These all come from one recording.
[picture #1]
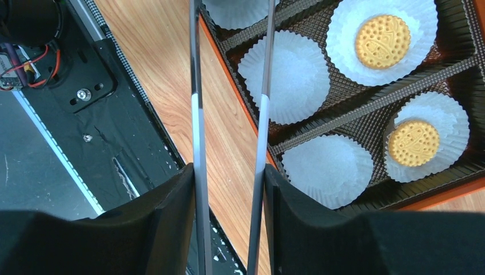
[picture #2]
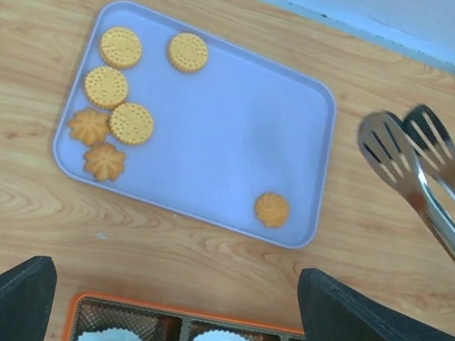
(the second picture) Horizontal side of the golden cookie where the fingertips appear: right
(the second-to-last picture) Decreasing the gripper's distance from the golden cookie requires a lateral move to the right.
